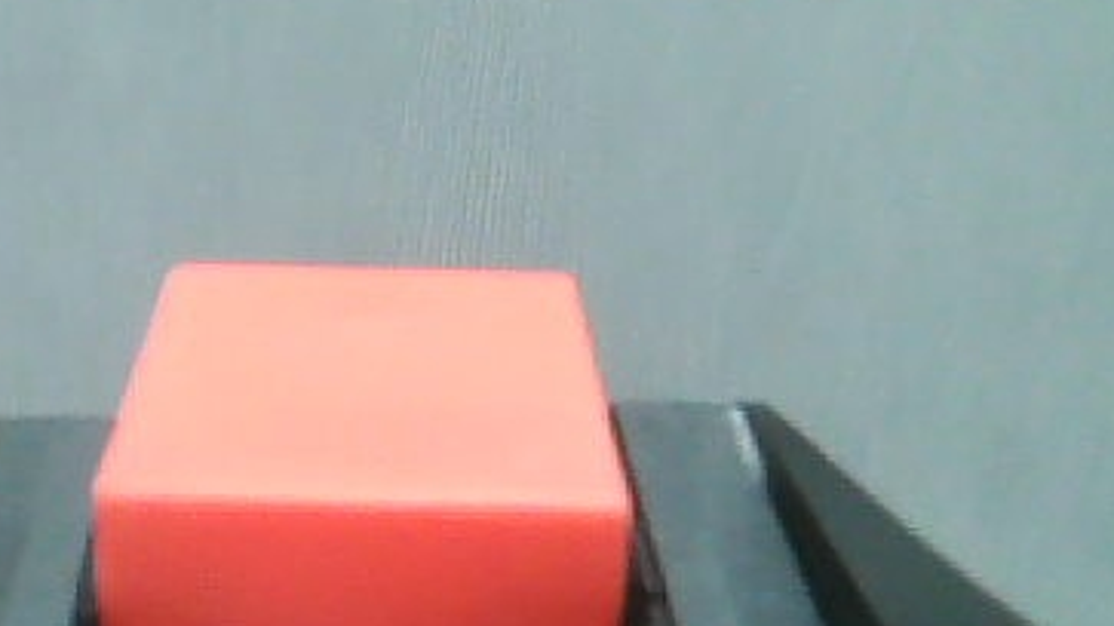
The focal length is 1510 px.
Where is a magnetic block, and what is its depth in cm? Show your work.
Location: (360, 489)
Endpoints: (96, 575), (624, 575)
Size in the image = 624 - 96 = 528 px
Real size ≈ 3.3 cm
Depth = focal length · real size / size in the image = 1510 · 3.3 / 528 = 9.4 cm
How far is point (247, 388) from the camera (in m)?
0.105
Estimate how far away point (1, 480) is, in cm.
10.2
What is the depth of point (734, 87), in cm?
44.2
